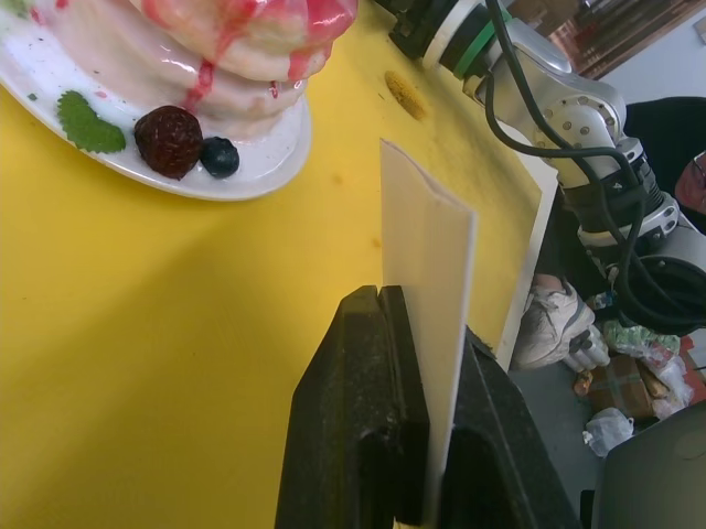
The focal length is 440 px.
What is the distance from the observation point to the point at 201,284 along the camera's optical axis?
134 millimetres

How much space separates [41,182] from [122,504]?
3.37 inches

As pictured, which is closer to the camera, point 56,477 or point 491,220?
point 56,477

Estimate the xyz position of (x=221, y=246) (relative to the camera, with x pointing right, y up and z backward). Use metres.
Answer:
(-0.045, 0.007, -0.144)

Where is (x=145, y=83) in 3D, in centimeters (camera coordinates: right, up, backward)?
(-5.7, 5.0, -11.6)

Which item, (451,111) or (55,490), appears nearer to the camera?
(55,490)

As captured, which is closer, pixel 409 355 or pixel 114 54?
pixel 409 355

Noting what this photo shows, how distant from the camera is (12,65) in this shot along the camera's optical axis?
10.5 cm

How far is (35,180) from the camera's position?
0.380 feet

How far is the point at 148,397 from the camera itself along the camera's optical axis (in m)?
0.111

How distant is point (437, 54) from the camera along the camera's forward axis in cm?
30.4

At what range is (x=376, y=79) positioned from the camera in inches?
10.65

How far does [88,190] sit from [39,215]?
0.051ft

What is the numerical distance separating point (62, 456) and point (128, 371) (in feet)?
0.074

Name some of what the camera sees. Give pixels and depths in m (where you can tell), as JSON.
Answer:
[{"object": "green leaf", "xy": [89, 120], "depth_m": 0.111}, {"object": "white matchbox", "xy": [426, 276]}, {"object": "dark berry", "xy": [169, 153], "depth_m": 0.116}]

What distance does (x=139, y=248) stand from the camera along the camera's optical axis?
12.5 cm

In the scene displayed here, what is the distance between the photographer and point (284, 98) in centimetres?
13.9

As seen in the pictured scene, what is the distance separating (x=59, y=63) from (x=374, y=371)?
0.117 metres
